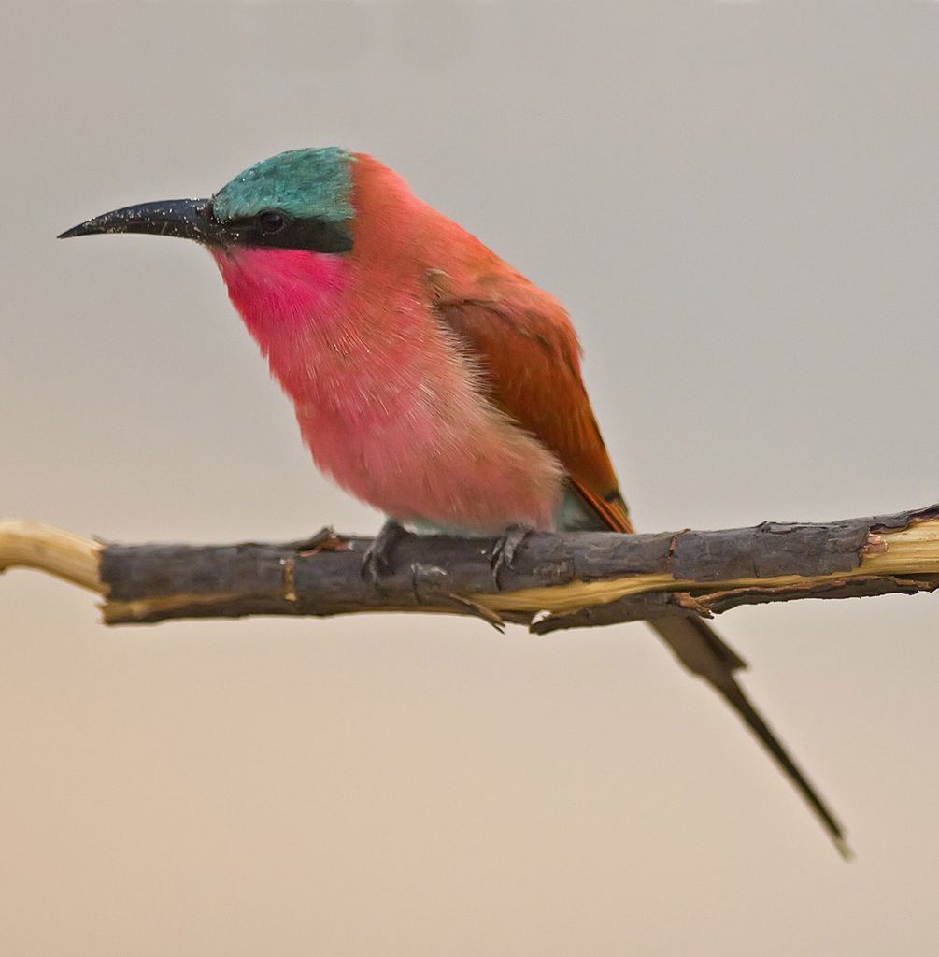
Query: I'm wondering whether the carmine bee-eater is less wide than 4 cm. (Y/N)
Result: N
